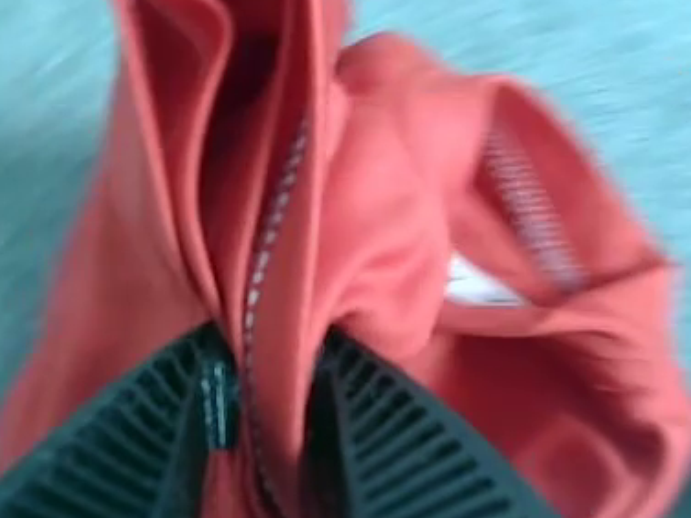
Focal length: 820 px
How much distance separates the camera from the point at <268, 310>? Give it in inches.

4.7 in

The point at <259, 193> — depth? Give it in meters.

0.125 m

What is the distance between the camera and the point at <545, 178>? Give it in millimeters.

207 mm

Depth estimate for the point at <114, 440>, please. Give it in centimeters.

9.8 cm

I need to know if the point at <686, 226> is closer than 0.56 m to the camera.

yes

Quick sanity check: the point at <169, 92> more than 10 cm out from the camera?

yes

